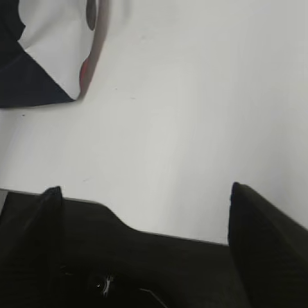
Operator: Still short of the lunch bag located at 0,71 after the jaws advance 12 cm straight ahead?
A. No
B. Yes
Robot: B.
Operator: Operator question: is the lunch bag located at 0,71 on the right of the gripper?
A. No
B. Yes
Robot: A.
